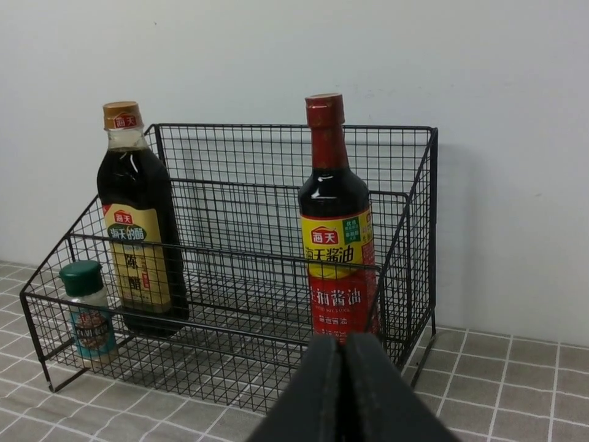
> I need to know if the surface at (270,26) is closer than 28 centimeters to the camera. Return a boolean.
False
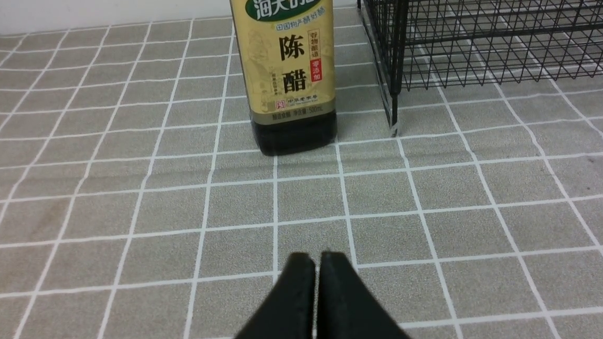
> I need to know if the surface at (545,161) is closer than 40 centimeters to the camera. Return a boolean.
True
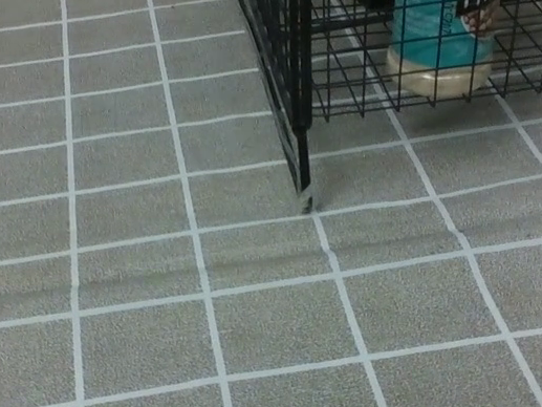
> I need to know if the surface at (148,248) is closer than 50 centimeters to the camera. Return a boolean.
True
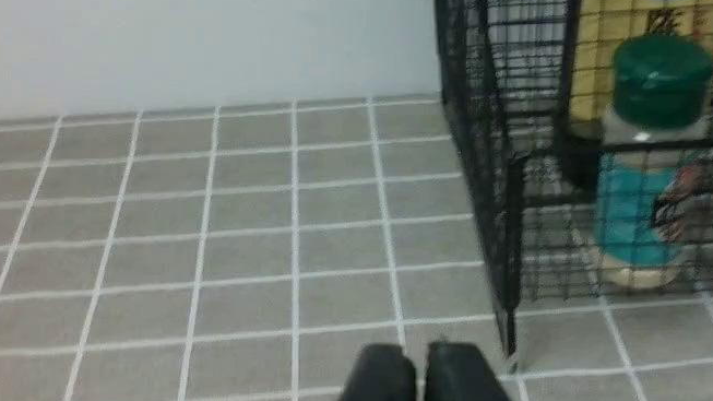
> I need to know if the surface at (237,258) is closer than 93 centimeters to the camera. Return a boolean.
True
